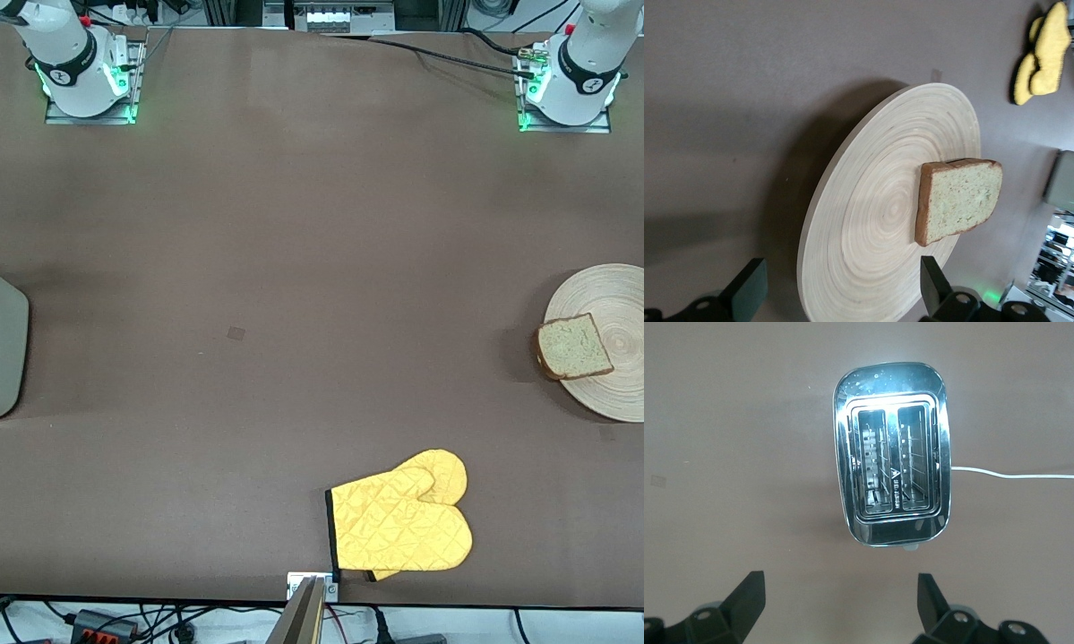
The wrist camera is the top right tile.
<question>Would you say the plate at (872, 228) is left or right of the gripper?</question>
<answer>Right, no doubt.</answer>
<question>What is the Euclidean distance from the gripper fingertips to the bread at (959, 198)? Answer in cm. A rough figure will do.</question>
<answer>Around 24 centimeters to the bread at (959, 198).</answer>
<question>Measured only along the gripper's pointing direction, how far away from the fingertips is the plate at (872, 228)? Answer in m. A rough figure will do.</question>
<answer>0.13 meters from the fingertips.</answer>
